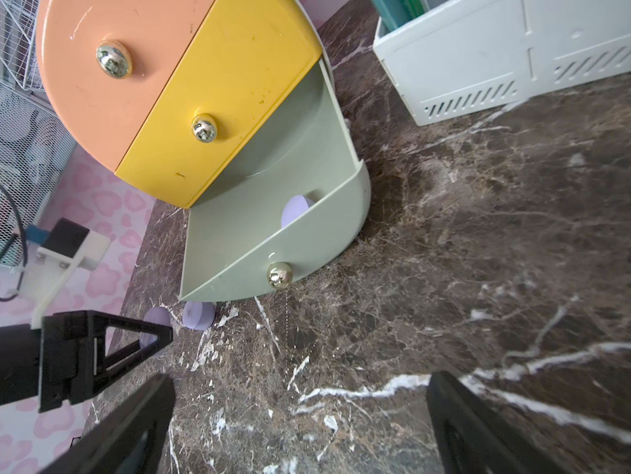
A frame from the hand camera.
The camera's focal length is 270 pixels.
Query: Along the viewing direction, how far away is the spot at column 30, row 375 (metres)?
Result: 0.190
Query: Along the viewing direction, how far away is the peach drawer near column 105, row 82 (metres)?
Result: 0.194
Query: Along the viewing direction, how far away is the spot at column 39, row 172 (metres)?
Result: 0.549
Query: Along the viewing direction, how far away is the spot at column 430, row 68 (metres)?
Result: 0.198
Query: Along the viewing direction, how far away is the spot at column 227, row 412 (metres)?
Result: 0.294
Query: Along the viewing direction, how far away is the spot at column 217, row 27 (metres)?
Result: 0.187
